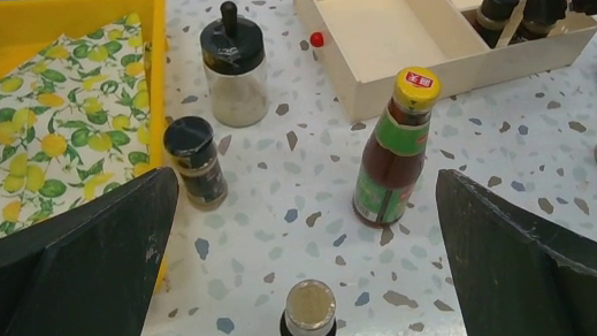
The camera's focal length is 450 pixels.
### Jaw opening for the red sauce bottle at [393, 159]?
Looks like 1.8 in.

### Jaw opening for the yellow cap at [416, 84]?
Looks like 1.2 in.

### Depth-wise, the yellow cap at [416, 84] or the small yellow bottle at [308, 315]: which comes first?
The small yellow bottle is closer to the camera.

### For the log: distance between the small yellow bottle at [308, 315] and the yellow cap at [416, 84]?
Around 6.4 in, point to point.

